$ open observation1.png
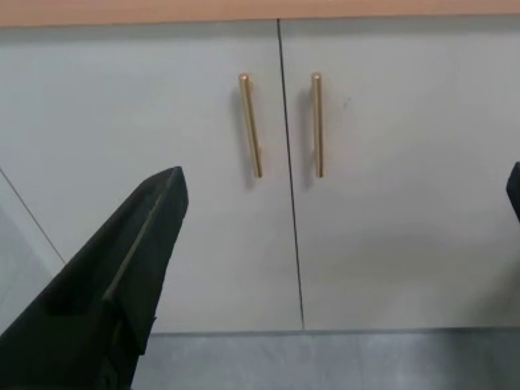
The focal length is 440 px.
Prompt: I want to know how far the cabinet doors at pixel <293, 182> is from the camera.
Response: That's 61.1 centimeters.

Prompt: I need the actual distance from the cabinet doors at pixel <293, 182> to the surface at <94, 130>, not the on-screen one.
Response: Approximately 26.0 centimeters.

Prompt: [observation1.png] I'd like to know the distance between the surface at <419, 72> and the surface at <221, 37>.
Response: Close to 22.3 centimeters.

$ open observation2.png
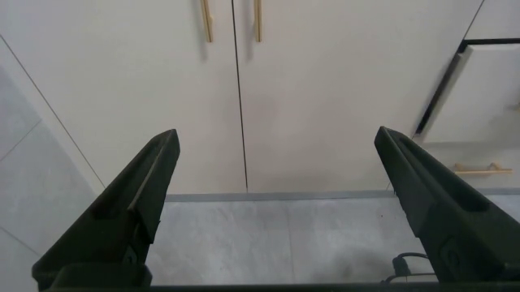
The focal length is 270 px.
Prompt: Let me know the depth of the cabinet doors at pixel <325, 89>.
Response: 53.6 centimeters from the camera.

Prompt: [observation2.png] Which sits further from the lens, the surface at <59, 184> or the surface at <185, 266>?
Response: The surface at <185, 266>, it's more distant.

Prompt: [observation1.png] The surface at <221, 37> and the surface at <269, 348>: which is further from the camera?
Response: It would be the surface at <269, 348>.

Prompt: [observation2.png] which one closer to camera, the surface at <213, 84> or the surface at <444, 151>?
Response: That's the surface at <213, 84>.

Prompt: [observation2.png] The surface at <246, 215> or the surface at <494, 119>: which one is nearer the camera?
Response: Pretty sure it's the surface at <494, 119>.

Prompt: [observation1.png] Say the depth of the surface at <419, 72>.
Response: Approximately 48.0 centimeters.

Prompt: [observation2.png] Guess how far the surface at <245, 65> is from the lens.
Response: It's about 49.4 centimeters away.

